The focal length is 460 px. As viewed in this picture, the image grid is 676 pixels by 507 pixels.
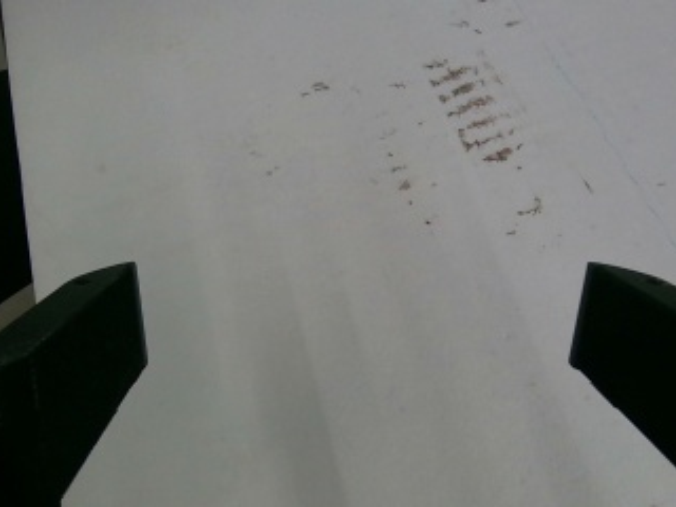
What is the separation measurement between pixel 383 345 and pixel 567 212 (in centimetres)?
11.6

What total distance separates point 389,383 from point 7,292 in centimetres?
37.8

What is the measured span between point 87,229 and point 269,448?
0.134 metres

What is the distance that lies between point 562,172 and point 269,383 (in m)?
0.182

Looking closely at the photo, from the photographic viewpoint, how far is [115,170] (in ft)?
0.746

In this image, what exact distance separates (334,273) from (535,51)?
0.587 ft

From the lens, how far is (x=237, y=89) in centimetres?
24.8

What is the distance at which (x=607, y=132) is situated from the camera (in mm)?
253

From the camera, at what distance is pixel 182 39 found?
25.8cm

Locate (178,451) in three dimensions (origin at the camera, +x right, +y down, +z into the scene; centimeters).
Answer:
(-6.6, 8.2, 18.6)

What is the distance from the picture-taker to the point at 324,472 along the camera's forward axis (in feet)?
0.613

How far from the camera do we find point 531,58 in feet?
0.878

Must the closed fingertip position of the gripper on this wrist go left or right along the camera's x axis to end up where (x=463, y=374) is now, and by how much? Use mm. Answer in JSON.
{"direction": "right", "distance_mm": 52}

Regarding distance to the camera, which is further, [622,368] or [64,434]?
[622,368]

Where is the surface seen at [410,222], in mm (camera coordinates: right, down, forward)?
(35, -15, 227)

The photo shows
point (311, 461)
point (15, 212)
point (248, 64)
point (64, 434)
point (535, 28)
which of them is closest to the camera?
point (64, 434)

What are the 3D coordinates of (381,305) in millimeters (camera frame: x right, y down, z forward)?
(20, 24, 212)

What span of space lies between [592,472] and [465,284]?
92 mm

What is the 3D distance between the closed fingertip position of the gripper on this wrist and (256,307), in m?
0.105

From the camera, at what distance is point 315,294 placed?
0.212 meters

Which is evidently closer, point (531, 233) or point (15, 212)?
point (531, 233)

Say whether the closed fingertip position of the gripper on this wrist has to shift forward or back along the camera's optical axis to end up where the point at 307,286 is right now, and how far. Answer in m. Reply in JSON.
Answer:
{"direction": "forward", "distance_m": 0.101}

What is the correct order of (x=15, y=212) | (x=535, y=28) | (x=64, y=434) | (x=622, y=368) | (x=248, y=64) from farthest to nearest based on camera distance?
(x=15, y=212) → (x=535, y=28) → (x=248, y=64) → (x=622, y=368) → (x=64, y=434)

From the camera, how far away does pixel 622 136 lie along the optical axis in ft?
0.829

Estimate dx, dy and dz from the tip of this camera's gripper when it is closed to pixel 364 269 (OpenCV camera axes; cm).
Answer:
(0.9, -0.1, 10.5)

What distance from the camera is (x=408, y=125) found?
24.7 cm

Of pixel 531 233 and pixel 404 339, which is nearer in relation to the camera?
pixel 404 339
